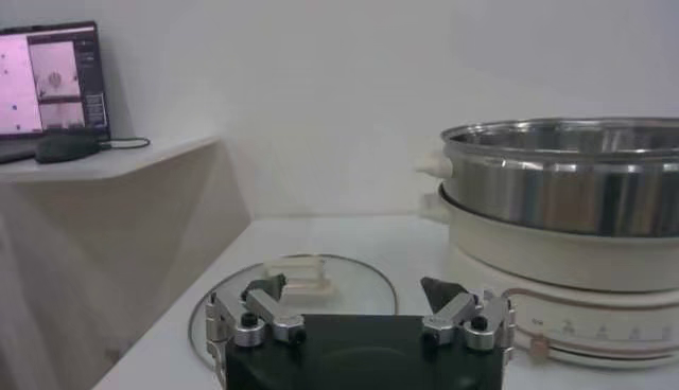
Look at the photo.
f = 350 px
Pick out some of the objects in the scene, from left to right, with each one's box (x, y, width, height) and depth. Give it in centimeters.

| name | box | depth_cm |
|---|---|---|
| laptop | [0, 21, 110, 142] | 78.8 |
| black computer mouse | [35, 135, 67, 28] | 55.3 |
| glass pot lid | [189, 254, 209, 115] | 51.6 |
| white electric cooker | [418, 119, 261, 250] | 30.4 |
| stainless steel steamer pot | [441, 118, 238, 119] | 28.2 |

